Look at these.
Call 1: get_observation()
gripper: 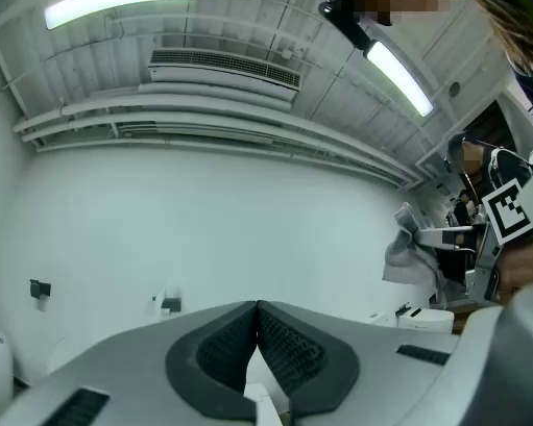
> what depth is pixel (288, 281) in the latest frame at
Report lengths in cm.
126 centimeters.
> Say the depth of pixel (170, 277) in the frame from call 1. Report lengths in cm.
101 centimeters.
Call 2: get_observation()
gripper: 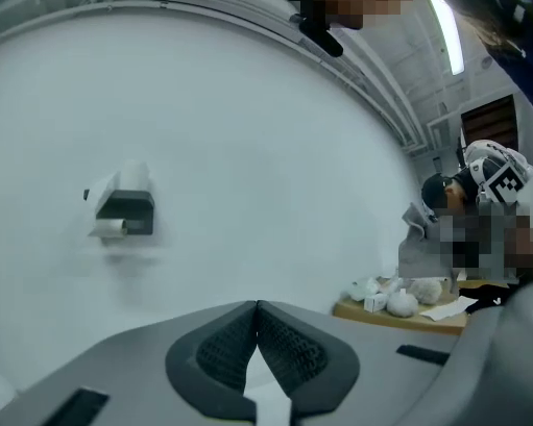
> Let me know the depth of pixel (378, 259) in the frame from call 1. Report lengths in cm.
170 centimeters.
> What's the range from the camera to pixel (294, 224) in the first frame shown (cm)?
155 centimeters.
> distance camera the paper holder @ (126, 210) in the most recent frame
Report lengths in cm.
34 centimeters.
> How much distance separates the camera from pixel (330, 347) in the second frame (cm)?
5 centimeters.
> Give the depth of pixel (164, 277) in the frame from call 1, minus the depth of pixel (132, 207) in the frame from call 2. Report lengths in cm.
65 centimeters.
